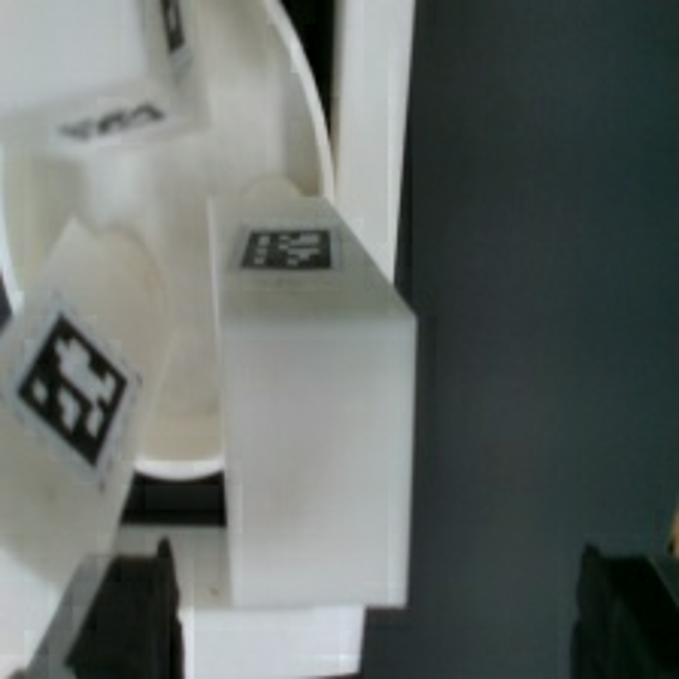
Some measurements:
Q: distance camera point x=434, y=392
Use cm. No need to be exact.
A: Close to 21 cm.
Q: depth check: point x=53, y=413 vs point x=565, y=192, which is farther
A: Point x=565, y=192 is deeper.
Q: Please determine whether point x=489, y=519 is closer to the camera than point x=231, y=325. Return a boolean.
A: false
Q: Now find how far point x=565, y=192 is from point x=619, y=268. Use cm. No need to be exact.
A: 3 cm
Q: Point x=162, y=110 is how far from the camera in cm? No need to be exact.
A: Roughly 11 cm from the viewpoint.
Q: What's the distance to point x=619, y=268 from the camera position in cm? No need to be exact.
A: Estimated at 21 cm.
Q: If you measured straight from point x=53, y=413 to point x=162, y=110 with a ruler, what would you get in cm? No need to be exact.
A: It comes to 5 cm.
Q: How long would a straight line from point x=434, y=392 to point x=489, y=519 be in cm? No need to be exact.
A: Close to 5 cm.
